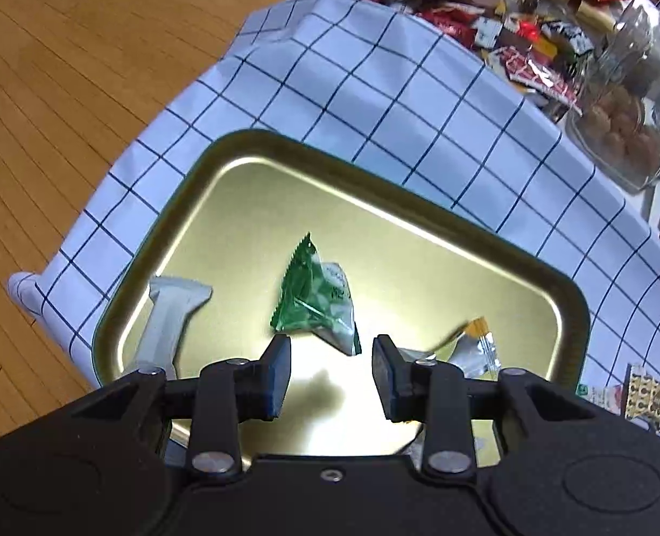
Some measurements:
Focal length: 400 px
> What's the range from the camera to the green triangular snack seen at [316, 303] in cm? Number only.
23.5
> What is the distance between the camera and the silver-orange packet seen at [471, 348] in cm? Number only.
24.4
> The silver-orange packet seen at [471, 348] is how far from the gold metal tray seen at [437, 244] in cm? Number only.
7.9
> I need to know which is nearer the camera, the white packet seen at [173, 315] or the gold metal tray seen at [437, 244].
white packet
